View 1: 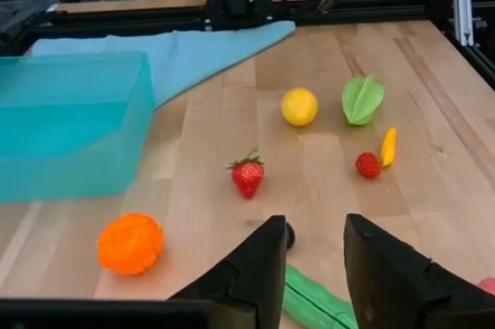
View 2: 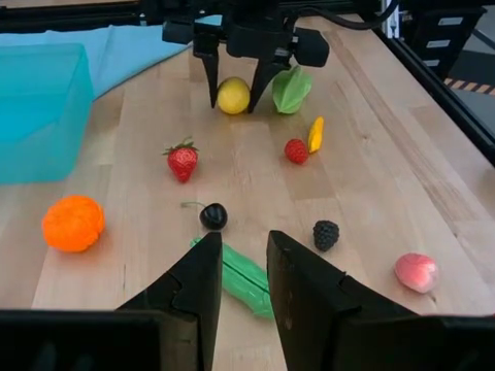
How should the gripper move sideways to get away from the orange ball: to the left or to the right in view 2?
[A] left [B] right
B
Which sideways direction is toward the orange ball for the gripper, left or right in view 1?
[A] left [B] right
A
